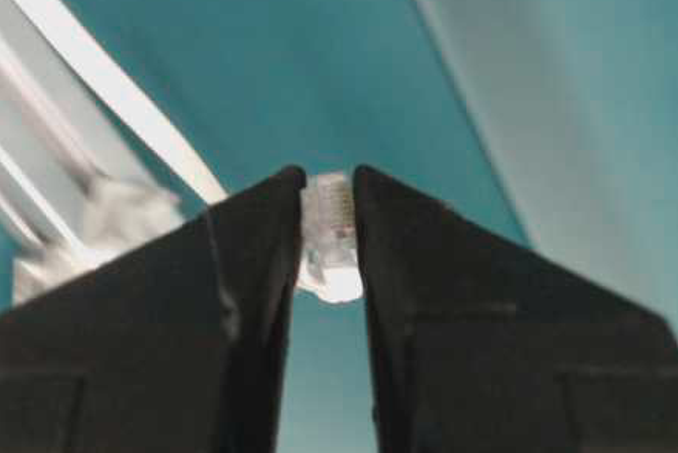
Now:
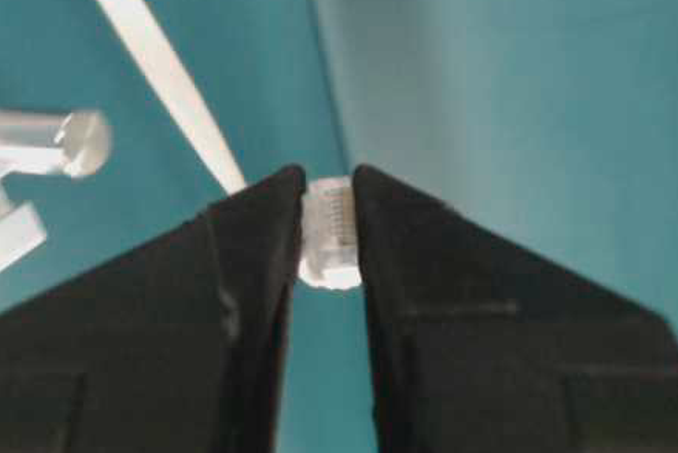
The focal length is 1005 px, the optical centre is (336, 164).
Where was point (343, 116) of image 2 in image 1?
[481, 133]
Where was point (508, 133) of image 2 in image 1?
[631, 117]
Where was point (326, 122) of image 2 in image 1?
[468, 142]
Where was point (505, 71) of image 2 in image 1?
[616, 66]
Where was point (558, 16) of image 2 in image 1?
[651, 10]
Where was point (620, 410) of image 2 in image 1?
on the gripper
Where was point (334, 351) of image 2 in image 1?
hidden
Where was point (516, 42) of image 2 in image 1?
[619, 39]
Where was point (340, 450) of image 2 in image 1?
hidden
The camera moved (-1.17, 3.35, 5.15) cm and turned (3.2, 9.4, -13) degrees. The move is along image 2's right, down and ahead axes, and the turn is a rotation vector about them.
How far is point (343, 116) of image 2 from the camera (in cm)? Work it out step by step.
In image 1: (481, 133)
Lens distortion: small
Corrected for the turn = (481, 133) rotated by (-3.2, -9.4, 13) degrees = (313, 203)
Parallax in y = 203 - 116 = 87 px
Pixels from centre = 203 - 164 = 39 px
Depth = (focal length · move down - pixels from centre · move ahead) / parallax = (1005 · 3.35 - 39 · 5.15) / 87 = (3366.75 - 200.85) / 87 = 3165.9 / 87 = 36.4 cm
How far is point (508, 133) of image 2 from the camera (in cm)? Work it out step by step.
In image 1: (631, 117)
Lens distortion: small
Corrected for the turn = (631, 117) rotated by (-3.2, -9.4, 13) degrees = (457, 221)
Parallax in y = 221 - 133 = 88 px
Pixels from centre = 221 - 164 = 57 px
Depth = (focal length · move down - pixels from centre · move ahead) / parallax = (1005 · 3.35 - 57 · 5.15) / 88 = (3366.75 - 293.55) / 88 = 3073.2 / 88 = 34.9 cm
